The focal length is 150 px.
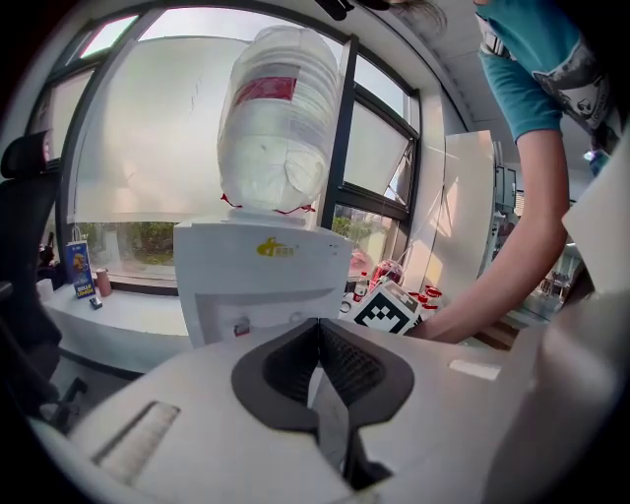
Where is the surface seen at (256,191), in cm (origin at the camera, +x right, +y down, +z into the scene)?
(-10.1, -9.7, 22.8)

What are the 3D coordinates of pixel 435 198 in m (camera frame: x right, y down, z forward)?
(1.021, -0.444, 1.042)

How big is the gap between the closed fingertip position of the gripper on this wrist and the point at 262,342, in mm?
57

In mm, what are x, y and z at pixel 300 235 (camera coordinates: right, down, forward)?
(-25, -21, 223)

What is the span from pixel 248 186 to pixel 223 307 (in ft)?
0.651

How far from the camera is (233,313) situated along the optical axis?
0.205 meters

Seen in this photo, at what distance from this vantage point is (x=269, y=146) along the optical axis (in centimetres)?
20.5

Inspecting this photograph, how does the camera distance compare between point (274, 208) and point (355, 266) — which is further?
point (355, 266)

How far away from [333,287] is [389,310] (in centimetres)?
12.7

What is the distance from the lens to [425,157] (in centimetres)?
107.9

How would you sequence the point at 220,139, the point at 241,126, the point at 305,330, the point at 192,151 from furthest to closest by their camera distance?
the point at 192,151 → the point at 220,139 → the point at 241,126 → the point at 305,330

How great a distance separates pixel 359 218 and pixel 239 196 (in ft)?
3.496

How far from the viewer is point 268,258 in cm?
20.8

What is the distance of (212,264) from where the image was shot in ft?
0.578

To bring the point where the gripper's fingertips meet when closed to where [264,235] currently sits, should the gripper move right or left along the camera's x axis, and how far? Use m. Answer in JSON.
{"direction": "left", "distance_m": 0.081}

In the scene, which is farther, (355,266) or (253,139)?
(355,266)

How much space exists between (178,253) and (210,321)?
0.115 meters

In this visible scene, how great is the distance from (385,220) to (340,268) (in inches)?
50.86

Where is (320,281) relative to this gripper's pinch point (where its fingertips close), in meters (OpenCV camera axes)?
(-0.002, 0.003, 0.150)

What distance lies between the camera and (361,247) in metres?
1.338

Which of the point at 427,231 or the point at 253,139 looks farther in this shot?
the point at 427,231

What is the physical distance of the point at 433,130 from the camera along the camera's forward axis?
952 mm

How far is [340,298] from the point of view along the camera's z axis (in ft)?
0.991

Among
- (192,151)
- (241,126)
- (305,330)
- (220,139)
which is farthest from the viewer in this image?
(192,151)

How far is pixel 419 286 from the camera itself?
114.6 centimetres

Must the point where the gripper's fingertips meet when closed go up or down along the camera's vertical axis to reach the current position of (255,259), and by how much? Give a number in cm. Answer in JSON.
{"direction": "up", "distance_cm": 4.0}

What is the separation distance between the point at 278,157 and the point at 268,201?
76 mm
